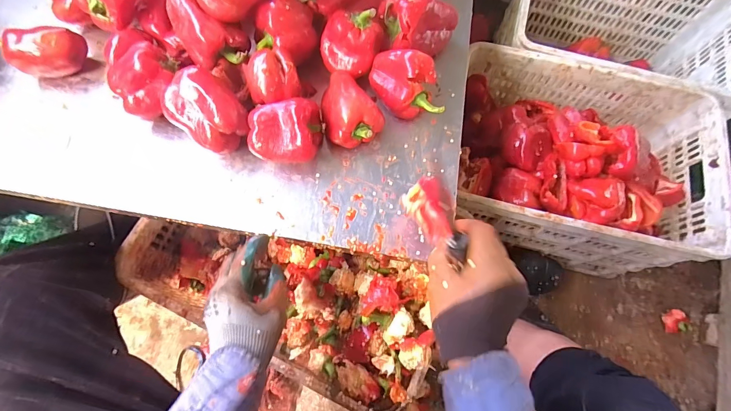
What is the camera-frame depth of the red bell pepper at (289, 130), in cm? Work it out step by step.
Edge pixels: (248, 134), (323, 134)
True size parallel to the image plane ≈ 10.4 cm
Size in pixels = 323 − 248 = 75 px
Focal length ≈ 350 px
Depth = focal length × true size / size in pixels = 350 × 10.4 / 75 = 48.5 cm
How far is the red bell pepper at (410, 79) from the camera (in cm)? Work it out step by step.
Edge pixels: (368, 81), (436, 81)
True size parallel to the image plane ≈ 10.1 cm
Size in pixels = 436 − 368 = 68 px
Depth = focal length × true size / size in pixels = 350 × 10.1 / 68 = 52.0 cm
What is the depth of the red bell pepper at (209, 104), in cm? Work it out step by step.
Edge pixels: (172, 79), (246, 135)
True size parallel to the image plane ≈ 12.7 cm
Size in pixels = √((246 − 172)² + (135 − 79)²) = 93 px
Depth = focal length × true size / size in pixels = 350 × 12.7 / 93 = 47.8 cm
